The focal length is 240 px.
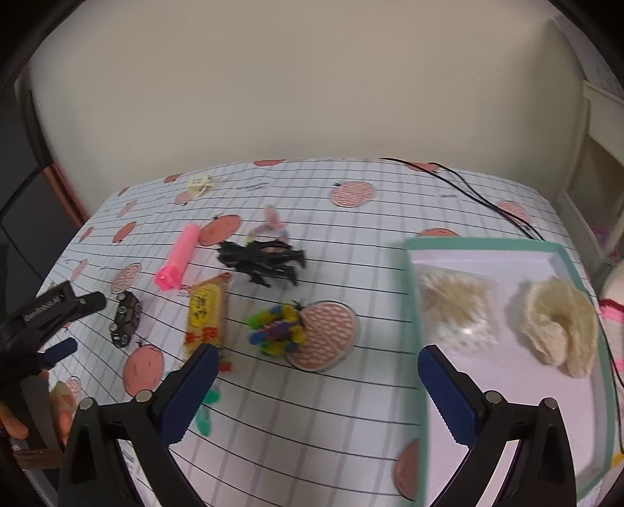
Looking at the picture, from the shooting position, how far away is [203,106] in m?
0.41

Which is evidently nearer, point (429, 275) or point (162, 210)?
point (429, 275)

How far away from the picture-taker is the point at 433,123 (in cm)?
34.0

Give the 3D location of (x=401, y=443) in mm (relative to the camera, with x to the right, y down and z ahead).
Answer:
(62, 123, 136)

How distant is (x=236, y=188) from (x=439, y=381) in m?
0.42

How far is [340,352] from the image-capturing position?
19.0cm

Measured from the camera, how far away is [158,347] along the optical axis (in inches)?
8.37

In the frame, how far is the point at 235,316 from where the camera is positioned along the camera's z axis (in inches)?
8.91

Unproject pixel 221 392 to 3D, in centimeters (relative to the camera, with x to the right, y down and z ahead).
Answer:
(-8.2, 10.2, 17.8)

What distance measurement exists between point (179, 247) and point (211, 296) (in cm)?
11.6

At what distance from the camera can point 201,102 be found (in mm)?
402

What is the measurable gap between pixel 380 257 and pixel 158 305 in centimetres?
27.0

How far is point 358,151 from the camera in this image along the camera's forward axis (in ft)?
1.41

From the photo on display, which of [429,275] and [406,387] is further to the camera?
[429,275]

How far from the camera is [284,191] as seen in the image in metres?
0.36

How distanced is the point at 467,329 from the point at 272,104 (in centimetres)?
49.6

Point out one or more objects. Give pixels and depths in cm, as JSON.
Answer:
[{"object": "black toy car", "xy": [126, 318], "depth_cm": 21.3}, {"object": "pink comb", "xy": [178, 257], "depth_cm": 26.5}, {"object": "yellow snack packet", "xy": [206, 317], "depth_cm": 19.7}, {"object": "pale clip", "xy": [199, 183], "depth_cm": 39.3}, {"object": "teal-rimmed tray", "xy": [413, 296], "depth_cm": 18.6}]

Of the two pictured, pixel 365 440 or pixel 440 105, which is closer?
pixel 365 440
